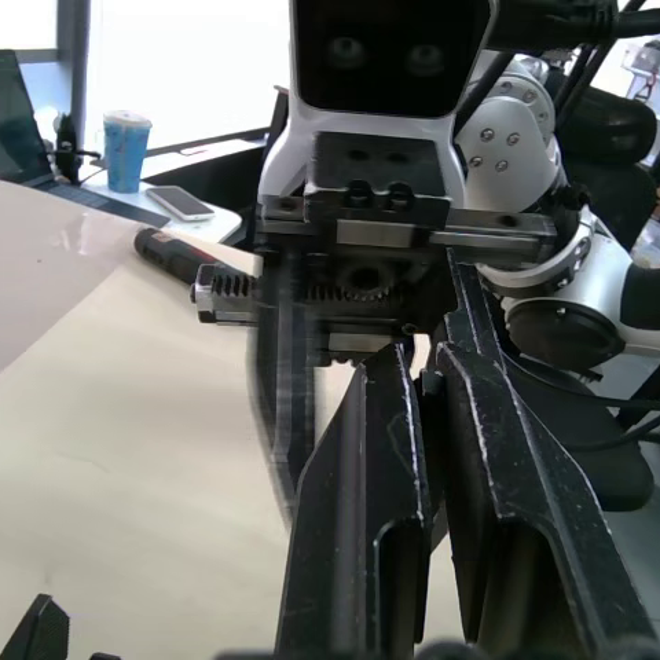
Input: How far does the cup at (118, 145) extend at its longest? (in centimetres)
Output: 14.9 centimetres.
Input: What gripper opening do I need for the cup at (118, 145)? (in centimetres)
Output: 7.2 centimetres.
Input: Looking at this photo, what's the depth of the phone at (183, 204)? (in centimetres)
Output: 101.7 centimetres.
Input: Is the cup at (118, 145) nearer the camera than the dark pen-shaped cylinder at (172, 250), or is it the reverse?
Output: The dark pen-shaped cylinder.
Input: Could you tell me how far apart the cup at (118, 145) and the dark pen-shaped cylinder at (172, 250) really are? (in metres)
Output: 0.554 metres.
